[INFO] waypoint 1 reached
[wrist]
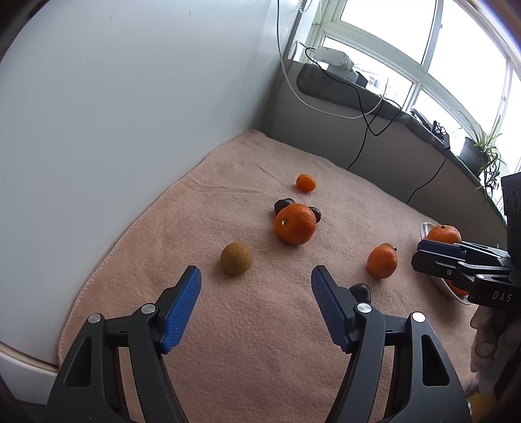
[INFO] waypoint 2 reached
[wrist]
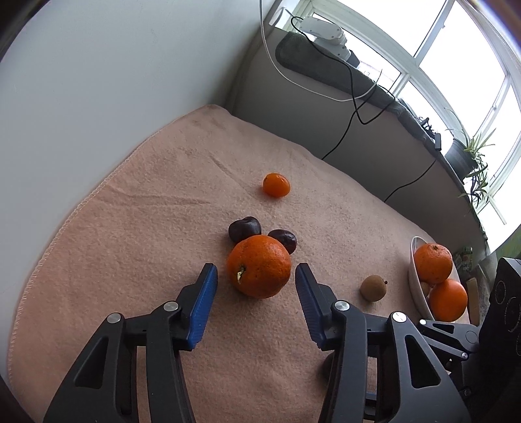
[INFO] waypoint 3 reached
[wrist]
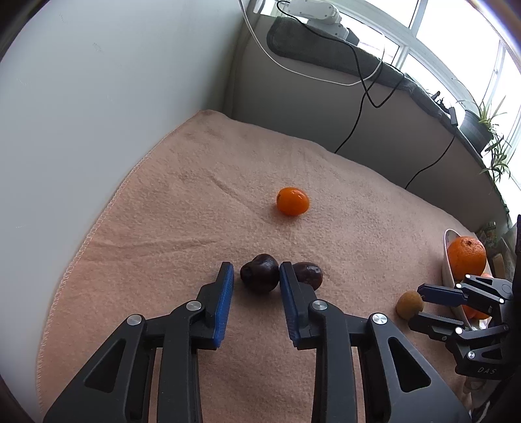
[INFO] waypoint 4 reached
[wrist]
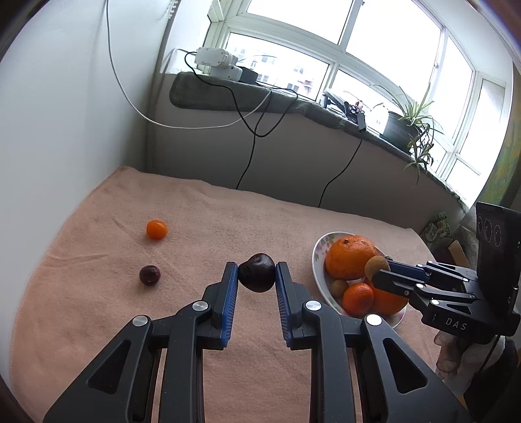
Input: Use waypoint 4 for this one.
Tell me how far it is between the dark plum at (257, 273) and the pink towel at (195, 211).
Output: Estimated: 20.9 cm.
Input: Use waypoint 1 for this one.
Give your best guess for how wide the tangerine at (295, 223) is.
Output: Roughly 3.9 cm.
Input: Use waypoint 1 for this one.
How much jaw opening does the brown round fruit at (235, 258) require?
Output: Approximately 2.6 cm.
